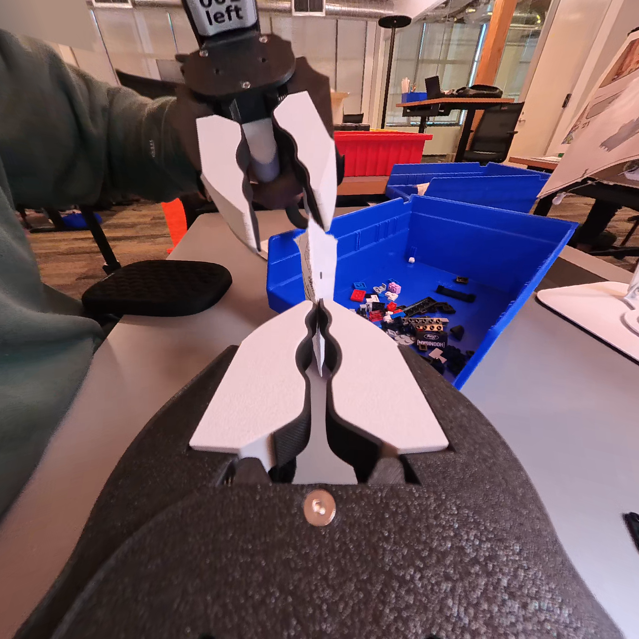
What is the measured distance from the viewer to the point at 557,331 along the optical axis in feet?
1.019

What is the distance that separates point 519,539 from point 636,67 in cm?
51.0

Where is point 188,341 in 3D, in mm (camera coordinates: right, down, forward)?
(-145, 25, 297)

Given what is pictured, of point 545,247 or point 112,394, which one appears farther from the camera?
point 545,247

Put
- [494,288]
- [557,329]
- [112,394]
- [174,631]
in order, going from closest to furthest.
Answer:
[174,631]
[112,394]
[557,329]
[494,288]

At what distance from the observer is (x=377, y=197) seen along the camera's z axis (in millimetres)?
777

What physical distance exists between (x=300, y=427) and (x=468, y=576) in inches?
1.65

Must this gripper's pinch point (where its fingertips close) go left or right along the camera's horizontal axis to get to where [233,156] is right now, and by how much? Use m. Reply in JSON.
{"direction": "left", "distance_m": 0.050}

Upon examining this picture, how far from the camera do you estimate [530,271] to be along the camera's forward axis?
35.0 cm

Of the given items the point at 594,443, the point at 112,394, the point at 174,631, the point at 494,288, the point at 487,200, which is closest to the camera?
the point at 174,631

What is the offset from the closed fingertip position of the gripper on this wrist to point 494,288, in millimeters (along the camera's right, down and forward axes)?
(253, -37, 243)

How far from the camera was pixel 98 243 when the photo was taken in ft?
2.295

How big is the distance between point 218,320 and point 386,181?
0.629m

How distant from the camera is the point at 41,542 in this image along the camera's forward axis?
0.155 m

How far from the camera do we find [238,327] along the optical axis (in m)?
0.316

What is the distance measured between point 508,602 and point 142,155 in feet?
1.327

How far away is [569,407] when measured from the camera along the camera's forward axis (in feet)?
0.751

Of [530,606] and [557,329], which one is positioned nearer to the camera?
[530,606]

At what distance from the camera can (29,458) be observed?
185mm

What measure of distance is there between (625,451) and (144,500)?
0.304 meters

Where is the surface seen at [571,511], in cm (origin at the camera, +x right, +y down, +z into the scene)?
(15.7, 12.0, 16.7)

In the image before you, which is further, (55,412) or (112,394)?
(112,394)

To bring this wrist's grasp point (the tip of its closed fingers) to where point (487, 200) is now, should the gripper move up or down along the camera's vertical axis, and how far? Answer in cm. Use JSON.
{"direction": "up", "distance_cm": 25.4}

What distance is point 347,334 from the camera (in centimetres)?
10.1

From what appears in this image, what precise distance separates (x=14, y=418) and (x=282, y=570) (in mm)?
241

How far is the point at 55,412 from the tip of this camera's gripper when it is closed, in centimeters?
23.2

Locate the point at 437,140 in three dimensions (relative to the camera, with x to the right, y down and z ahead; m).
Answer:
(2.149, -3.243, 4.869)
